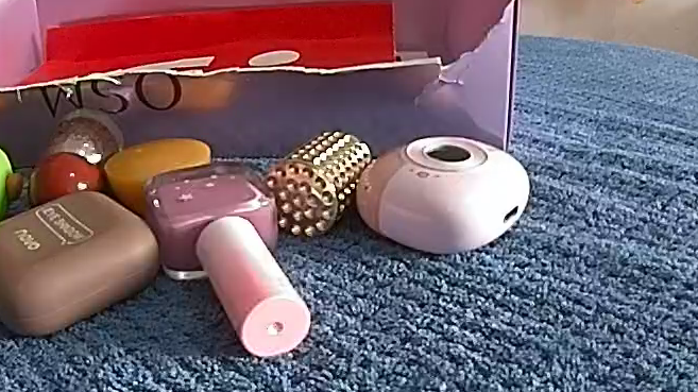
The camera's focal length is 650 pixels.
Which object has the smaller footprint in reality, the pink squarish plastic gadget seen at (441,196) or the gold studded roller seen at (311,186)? gold studded roller
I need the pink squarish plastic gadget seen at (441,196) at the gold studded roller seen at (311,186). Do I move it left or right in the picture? left
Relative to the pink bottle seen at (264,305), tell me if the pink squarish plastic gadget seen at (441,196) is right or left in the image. right
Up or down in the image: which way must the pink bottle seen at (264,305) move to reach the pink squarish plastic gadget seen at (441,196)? up
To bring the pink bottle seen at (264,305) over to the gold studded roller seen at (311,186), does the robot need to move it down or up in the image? up
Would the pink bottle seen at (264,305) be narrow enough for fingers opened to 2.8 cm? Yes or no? yes
